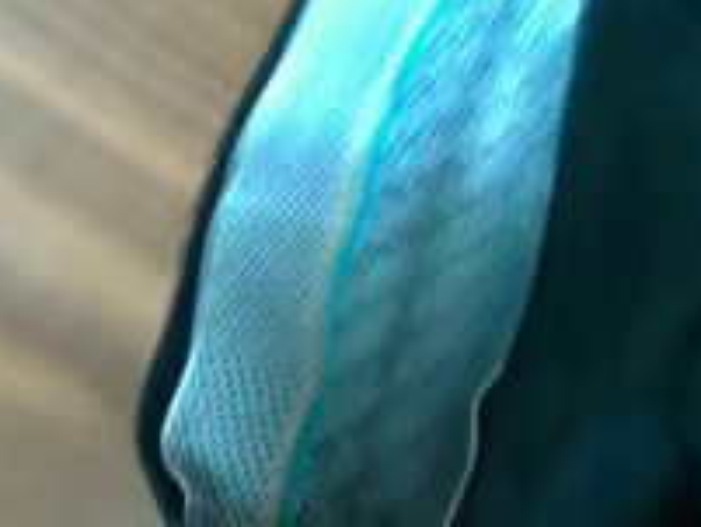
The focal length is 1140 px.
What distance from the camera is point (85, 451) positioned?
226mm

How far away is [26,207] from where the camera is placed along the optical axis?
204 mm

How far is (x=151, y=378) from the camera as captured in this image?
223 millimetres

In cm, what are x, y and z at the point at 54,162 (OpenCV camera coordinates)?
(-5.1, -1.8, 20.1)

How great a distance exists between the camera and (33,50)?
7.59 inches

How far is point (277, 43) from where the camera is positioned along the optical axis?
0.657 ft

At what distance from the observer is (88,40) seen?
0.636ft

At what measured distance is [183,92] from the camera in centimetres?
20.1

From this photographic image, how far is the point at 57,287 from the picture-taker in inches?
8.31

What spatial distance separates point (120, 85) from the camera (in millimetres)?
198
